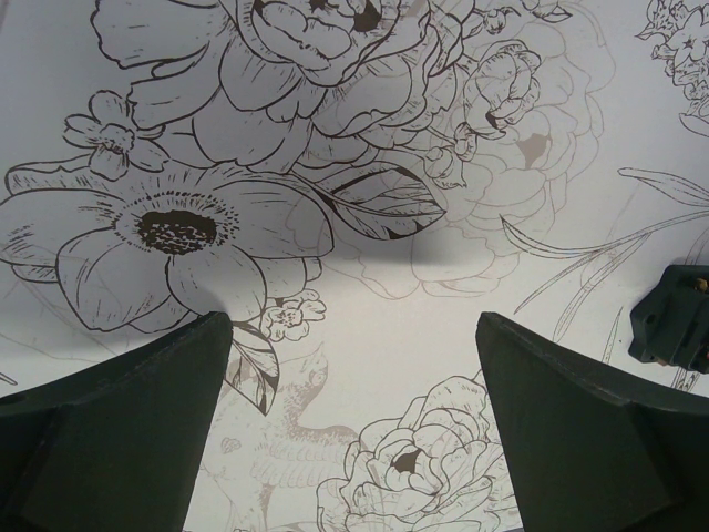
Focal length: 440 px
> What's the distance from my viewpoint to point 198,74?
4.8 inches
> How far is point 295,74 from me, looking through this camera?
5.0 inches
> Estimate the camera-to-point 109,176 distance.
4.9 inches
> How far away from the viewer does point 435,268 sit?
6.7 inches
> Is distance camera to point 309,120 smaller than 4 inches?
No
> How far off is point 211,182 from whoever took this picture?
5.3 inches
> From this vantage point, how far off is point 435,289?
6.9 inches
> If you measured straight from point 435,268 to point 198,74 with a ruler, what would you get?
4.2 inches
